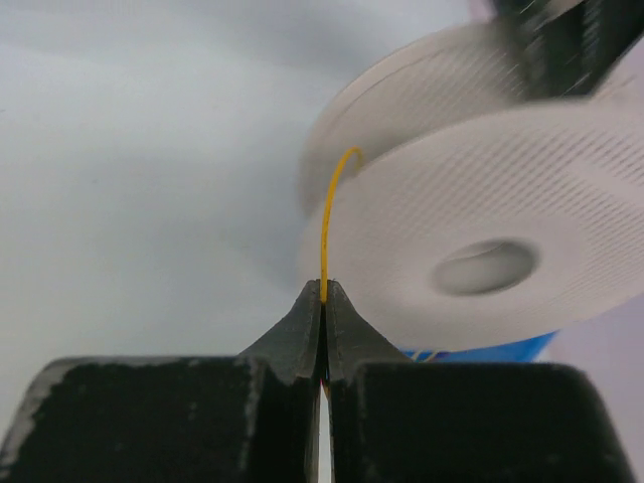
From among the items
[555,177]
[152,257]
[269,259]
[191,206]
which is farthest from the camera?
[269,259]

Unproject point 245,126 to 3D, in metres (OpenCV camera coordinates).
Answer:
(-0.088, -0.127, 0.425)

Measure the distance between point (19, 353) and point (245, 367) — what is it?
0.341 meters

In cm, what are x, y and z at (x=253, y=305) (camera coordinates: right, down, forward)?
(-7.1, 6.0, 38.3)

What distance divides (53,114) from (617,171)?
402 millimetres

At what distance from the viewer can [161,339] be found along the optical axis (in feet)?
1.102

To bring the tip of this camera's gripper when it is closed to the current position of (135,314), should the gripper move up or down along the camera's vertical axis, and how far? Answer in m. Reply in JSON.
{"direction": "down", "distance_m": 0.043}

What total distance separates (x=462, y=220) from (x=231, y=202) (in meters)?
0.271

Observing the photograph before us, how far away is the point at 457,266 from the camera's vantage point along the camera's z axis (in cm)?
22.3

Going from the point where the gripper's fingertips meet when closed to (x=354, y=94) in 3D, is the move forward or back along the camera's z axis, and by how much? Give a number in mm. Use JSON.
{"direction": "forward", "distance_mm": 42}

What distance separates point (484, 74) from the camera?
0.601ft

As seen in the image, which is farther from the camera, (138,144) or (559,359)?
(559,359)

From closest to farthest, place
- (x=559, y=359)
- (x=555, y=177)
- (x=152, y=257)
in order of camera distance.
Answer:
(x=555, y=177), (x=152, y=257), (x=559, y=359)

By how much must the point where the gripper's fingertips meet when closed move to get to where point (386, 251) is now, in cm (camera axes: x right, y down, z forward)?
(3.1, -1.3, 4.3)

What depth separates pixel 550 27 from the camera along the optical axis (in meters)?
0.151

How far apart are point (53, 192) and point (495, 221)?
1.102 feet

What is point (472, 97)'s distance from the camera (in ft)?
0.626

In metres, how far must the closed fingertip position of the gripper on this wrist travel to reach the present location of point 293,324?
0.052

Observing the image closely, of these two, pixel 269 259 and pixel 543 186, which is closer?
pixel 543 186

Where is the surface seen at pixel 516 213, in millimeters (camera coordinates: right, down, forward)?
(85, -14, 175)

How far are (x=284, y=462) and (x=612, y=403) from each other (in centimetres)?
65.1

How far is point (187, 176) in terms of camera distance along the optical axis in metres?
0.380

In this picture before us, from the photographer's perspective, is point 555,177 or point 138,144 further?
point 138,144

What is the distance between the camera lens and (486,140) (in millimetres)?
145

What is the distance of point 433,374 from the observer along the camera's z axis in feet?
0.110

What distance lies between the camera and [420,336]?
26.1cm

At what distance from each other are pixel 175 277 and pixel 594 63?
1.085 feet
